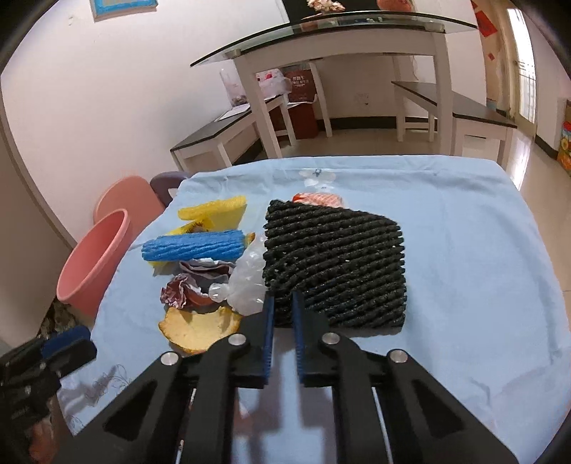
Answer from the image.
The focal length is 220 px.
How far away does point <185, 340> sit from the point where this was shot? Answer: about 151 mm
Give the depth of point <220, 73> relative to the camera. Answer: about 1136 mm
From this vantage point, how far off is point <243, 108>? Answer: about 1150 mm
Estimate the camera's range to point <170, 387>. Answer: about 51 mm
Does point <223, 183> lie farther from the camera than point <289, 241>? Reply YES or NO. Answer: YES
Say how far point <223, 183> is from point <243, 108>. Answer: about 1115 mm
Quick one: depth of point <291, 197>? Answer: about 260 mm
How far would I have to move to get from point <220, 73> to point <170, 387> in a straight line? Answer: about 1672 mm
